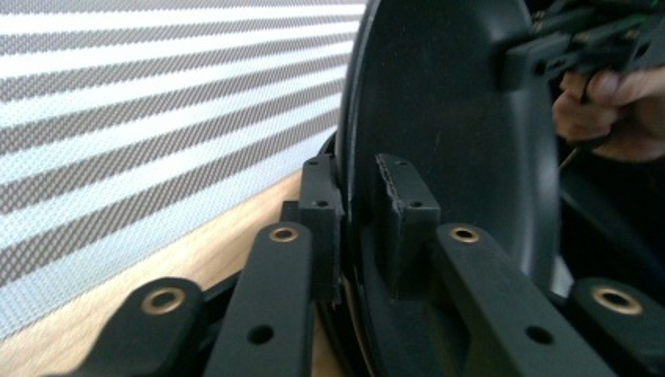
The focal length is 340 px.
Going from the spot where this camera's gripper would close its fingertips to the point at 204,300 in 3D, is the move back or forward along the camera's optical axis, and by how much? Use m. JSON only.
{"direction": "back", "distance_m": 0.051}

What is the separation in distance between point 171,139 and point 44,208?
58mm

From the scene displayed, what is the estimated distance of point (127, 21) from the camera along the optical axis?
184 millimetres

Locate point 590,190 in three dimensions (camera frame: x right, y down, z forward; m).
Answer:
(0.308, 0.004, 0.400)

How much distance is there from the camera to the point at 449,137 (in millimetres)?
178

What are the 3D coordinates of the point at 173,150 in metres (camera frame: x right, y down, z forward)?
(-0.075, -0.018, 0.161)

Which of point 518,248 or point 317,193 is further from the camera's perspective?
point 518,248

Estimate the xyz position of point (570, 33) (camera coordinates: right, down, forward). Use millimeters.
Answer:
(157, -101, 221)

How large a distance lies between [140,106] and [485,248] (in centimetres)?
16.3

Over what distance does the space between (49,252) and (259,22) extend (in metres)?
0.201

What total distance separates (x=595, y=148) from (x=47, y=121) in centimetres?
36.1

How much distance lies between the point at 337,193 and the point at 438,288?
0.032m

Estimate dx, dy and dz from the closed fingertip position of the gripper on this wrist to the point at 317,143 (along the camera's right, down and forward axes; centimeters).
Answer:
(-1.9, -3.5, 10.5)

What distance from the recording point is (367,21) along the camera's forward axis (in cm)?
10.6

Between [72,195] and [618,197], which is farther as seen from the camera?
[618,197]

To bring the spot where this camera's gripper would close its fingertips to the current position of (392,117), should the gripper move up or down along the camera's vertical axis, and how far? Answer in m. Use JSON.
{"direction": "up", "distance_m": 0.037}

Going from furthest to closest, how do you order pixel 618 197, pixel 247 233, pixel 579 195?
pixel 618 197
pixel 579 195
pixel 247 233

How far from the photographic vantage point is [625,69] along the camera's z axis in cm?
19.7

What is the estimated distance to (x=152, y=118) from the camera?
0.163 metres

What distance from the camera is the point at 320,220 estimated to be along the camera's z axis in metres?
0.080

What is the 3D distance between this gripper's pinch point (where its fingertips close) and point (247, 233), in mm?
71

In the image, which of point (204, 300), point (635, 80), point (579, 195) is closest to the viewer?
point (204, 300)

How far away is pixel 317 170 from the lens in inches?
3.95

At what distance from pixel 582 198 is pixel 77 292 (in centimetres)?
44.8

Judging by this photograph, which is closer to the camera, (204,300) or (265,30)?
(204,300)

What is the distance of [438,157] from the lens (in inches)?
6.87

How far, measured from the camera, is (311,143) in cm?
21.4
